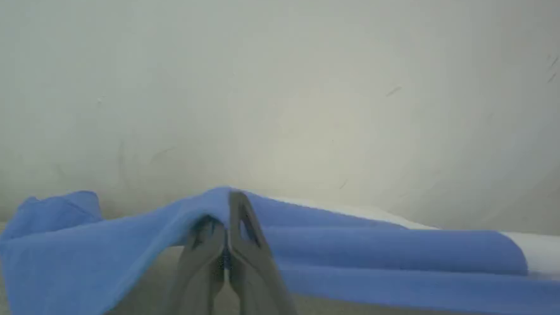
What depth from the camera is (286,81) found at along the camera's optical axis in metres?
0.273

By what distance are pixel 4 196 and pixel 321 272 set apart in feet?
1.178

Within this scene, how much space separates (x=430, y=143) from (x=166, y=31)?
29.8cm

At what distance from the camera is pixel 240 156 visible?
12.82 inches

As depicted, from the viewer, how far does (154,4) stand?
20.9 cm

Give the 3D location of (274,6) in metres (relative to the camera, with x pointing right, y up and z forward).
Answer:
(-0.004, 0.110, 0.228)

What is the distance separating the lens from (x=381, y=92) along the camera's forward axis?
306 millimetres

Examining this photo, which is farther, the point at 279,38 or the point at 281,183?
the point at 281,183

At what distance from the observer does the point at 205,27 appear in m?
0.228

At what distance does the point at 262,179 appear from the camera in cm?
35.5

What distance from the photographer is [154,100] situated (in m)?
0.261

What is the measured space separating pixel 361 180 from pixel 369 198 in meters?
0.041

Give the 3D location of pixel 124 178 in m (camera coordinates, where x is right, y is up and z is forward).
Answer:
(-0.168, -0.023, 0.317)

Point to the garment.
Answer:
[389,250]

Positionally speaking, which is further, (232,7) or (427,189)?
(427,189)

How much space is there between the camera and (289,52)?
256 mm

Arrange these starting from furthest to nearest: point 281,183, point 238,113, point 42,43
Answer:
point 281,183 → point 238,113 → point 42,43

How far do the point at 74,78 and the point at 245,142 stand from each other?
0.531 ft
